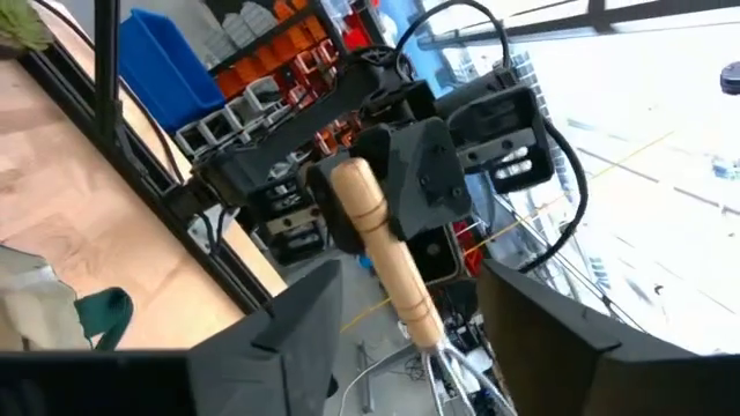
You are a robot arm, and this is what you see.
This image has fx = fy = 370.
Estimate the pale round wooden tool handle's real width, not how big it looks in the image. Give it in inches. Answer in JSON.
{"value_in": 0.6}
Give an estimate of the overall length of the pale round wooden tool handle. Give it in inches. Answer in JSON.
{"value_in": 3.7}
